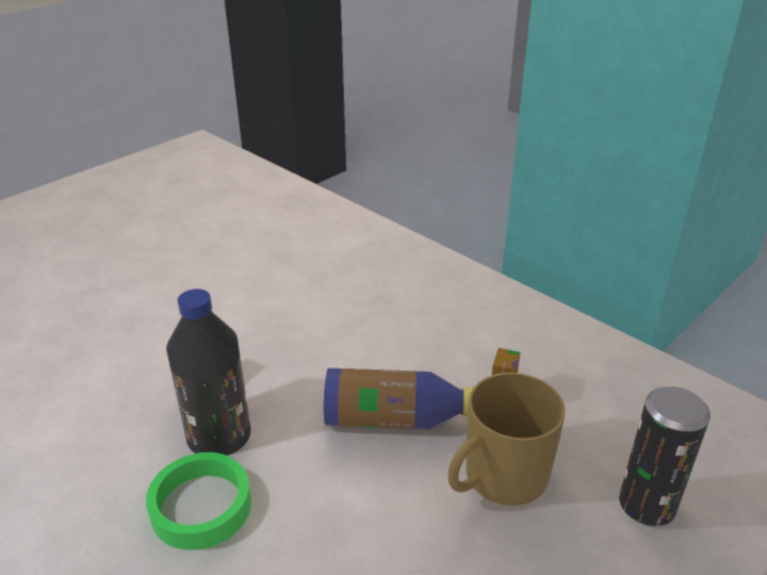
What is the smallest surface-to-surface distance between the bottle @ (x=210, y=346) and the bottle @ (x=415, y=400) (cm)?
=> 8
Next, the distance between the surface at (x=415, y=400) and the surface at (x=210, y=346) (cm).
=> 21
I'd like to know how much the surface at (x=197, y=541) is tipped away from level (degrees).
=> 90
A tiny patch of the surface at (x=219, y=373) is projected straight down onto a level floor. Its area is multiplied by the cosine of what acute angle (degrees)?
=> 90
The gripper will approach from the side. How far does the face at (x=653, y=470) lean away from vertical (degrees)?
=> 0
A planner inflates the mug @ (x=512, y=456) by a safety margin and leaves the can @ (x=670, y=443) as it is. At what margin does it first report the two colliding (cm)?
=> 6
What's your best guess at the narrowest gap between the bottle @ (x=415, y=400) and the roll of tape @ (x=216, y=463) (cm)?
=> 10
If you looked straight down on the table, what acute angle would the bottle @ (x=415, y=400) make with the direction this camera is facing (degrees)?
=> 87
